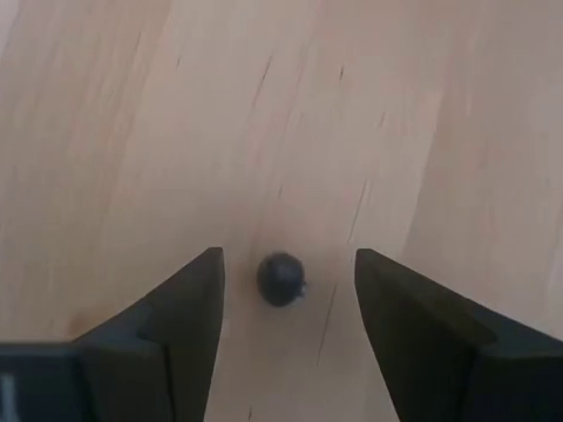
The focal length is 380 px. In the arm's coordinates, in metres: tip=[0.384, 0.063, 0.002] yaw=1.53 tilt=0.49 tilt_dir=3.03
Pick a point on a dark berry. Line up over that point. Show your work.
Dark berry: pixel (280, 279)
Spot straight below the gripper: (283, 273)
Offset right in the picture ≈ -0.001 m
Offset up in the picture ≈ -0.002 m
Picture right, in the arm's axes = (cos(yaw), sin(yaw)) = (cos(1.53), sin(1.53)) = (0.041, 0.999)
Picture up, in the arm's axes = (-sin(yaw), cos(yaw)) = (-0.999, 0.041)
Move = offset right × picture right + offset up × picture up = -0.001 × (0.041, 0.999) + (-0.002) × (-0.999, 0.041) = (0.002, -0.001) m
Target = tip + move = (0.384, 0.063) + (0.002, -0.001) = (0.386, 0.062) m
Distance to move = √(0.002² + (-0.001)²) = 0.002 m
Lined up to begin with (within 0.02 m)? 0.002 < 0.02, so yes
